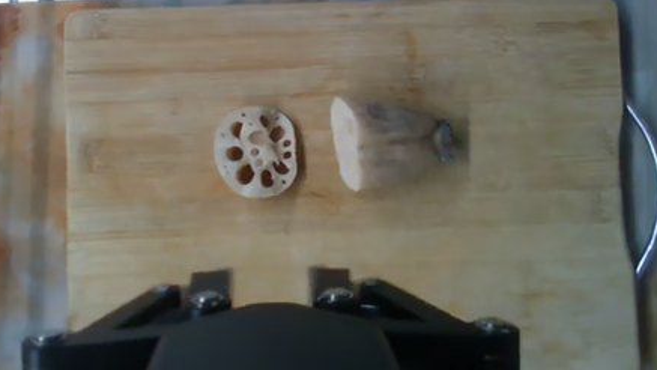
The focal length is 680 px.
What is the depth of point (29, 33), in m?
0.430
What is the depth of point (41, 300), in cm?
42.0
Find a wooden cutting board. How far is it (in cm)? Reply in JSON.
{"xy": [496, 236], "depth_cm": 40.5}
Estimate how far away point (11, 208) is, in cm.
42.3
